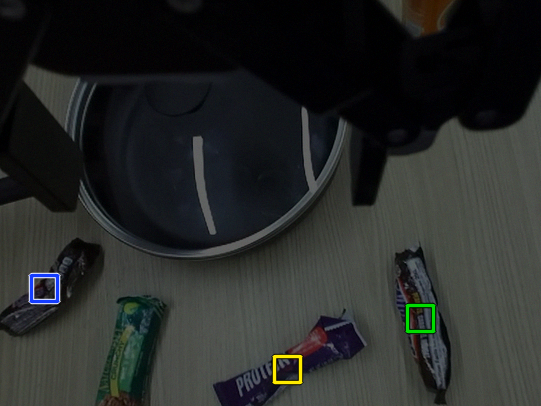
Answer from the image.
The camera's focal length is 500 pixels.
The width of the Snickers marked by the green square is 3.5 centimeters.
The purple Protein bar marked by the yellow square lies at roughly 43.6 centimeters from the camera.
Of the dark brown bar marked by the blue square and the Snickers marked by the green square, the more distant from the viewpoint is the dark brown bar.
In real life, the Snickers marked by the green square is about 12.4 centimeters long.
